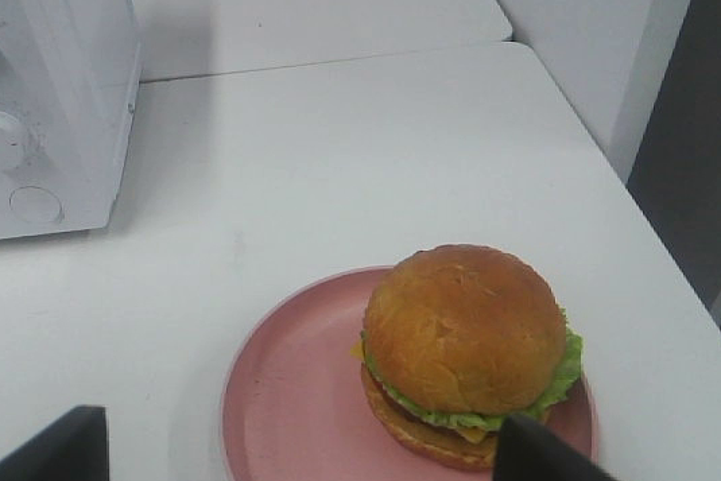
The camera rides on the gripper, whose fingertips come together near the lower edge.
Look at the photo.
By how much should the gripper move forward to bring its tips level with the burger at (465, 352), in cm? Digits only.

17.9

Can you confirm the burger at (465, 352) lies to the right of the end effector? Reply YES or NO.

YES.

